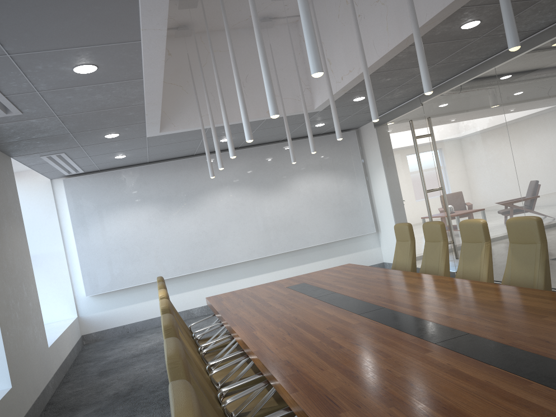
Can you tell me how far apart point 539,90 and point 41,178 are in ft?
30.0

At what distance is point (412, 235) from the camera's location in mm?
6963

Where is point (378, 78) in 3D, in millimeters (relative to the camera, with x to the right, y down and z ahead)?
(1436, -1859, 7081)

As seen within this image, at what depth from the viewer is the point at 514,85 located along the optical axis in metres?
6.93

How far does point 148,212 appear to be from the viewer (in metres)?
10.5

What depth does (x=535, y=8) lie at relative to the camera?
17.3 ft

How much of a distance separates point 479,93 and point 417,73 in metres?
1.13

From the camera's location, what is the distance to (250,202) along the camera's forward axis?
36.4 ft

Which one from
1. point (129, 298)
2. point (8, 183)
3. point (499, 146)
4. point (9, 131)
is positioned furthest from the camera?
point (129, 298)

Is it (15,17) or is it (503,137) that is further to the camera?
(503,137)

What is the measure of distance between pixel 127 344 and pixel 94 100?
5.59 meters

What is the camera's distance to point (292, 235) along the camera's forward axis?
11306 mm

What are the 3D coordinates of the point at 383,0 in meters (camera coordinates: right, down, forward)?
(1.20, -2.38, 5.68)

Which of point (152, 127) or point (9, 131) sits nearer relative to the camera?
point (9, 131)

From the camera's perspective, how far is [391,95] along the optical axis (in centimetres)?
865

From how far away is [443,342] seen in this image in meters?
3.17

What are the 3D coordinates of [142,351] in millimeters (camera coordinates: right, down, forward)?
(-2346, 2481, 8588)

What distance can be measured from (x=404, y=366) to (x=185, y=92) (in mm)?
6137

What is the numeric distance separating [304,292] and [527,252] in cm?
249

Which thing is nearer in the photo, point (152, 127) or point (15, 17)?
point (15, 17)

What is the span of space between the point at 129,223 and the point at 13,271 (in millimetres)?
4121

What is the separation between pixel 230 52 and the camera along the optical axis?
4.71 meters

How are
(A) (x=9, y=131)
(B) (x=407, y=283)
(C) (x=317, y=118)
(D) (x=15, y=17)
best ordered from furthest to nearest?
(C) (x=317, y=118)
(A) (x=9, y=131)
(B) (x=407, y=283)
(D) (x=15, y=17)
